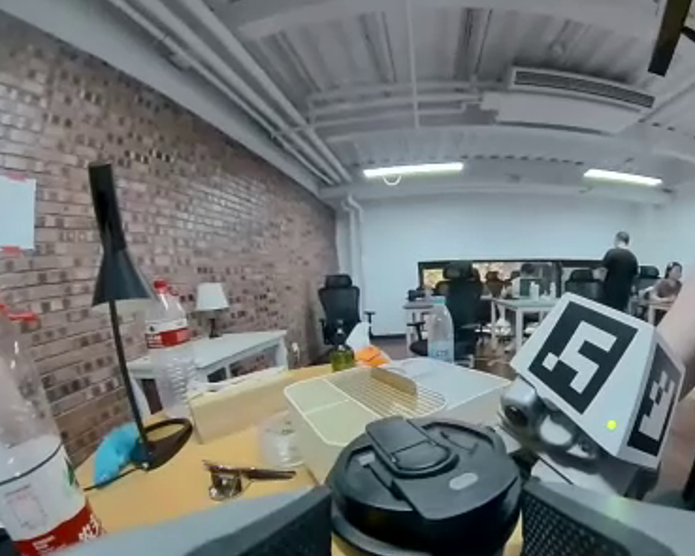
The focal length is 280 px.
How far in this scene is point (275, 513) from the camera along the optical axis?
6.3 centimetres

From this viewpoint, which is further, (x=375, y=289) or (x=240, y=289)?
(x=375, y=289)

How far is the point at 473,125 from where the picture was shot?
8.890 ft

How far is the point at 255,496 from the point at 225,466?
64 mm

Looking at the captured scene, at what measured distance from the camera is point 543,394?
124 mm

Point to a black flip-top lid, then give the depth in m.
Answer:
[426, 481], 0.078 m

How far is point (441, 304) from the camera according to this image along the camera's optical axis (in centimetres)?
64.4

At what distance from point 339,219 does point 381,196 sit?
971mm

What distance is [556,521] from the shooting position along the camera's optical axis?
0.04m

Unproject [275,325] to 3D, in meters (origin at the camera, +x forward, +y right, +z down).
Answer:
(2.930, -0.736, 0.459)

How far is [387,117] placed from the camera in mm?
2756

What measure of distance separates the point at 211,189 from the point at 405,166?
2140mm

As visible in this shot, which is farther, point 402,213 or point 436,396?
point 402,213

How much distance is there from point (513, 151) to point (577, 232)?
174.1 cm

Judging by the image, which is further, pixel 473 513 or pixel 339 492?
pixel 339 492

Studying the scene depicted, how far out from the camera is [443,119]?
2803 mm

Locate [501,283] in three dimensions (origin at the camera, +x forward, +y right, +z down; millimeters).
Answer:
(4045, 2384, 5)

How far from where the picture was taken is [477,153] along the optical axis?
388.3cm
